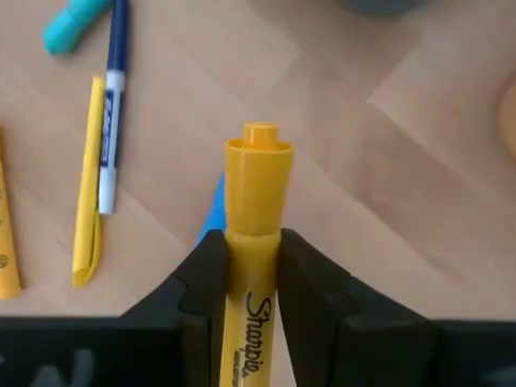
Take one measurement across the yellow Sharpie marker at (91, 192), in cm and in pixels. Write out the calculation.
True size ≈ 13.3 cm
Opposite edges: (84, 283), (101, 78)
Apparent size = √((101 - 84)² + (283 - 78)²) = 206 px
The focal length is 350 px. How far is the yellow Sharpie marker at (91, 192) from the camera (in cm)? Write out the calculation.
Depth = focal length · true size / apparent size = 350 · 13.3 / 206 = 22.6 cm
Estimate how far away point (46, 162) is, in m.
0.232
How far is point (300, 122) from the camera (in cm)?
21.0
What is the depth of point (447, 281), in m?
0.203
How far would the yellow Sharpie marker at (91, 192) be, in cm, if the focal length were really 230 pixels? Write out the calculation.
Depth = focal length · true size / apparent size = 230 · 13.3 / 206 = 14.8 cm
